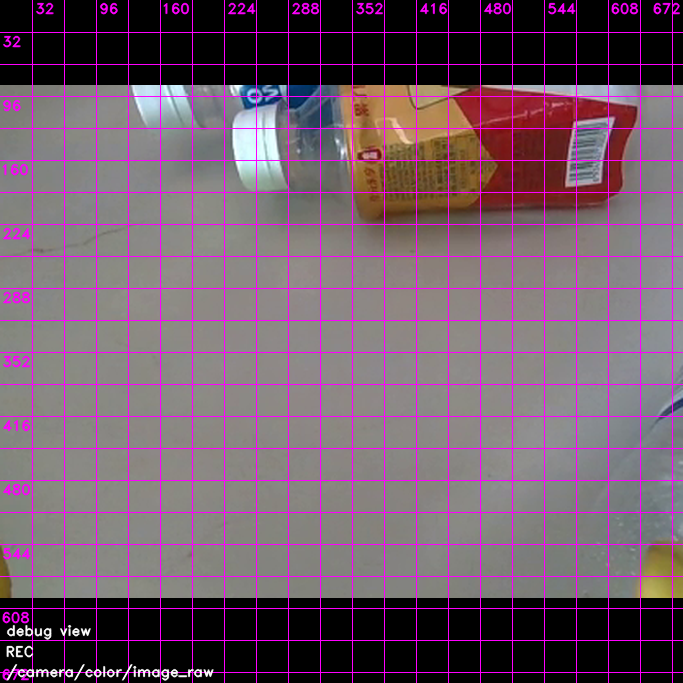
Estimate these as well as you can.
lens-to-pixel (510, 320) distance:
206 millimeters.
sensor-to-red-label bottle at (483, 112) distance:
197 millimeters.
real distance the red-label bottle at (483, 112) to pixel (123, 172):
176 millimeters.
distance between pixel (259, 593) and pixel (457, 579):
50 millimeters.
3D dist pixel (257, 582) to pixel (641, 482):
96 millimeters.
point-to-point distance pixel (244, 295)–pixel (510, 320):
93 millimeters.
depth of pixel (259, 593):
165 millimeters.
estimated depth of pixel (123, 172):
296 millimeters.
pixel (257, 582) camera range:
166 millimeters.
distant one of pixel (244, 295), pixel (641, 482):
Pixel (244, 295).
